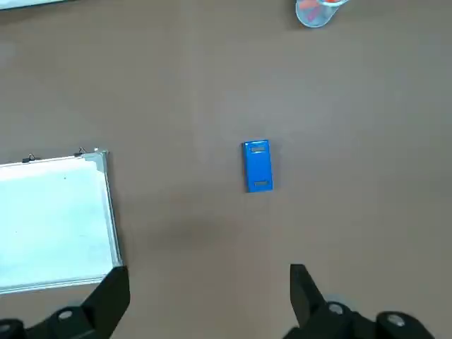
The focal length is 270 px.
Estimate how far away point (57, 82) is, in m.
0.601
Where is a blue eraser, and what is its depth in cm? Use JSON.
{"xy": [256, 151], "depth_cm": 57.7}
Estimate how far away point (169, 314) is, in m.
0.640
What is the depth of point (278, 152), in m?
0.608
